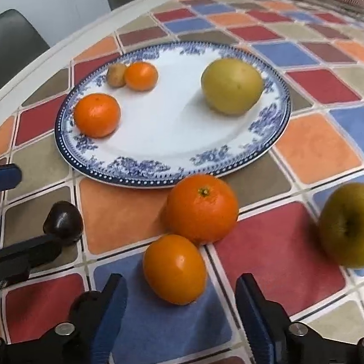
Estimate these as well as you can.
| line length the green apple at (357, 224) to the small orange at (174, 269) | 0.10m. |
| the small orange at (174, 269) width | 0.03m. |
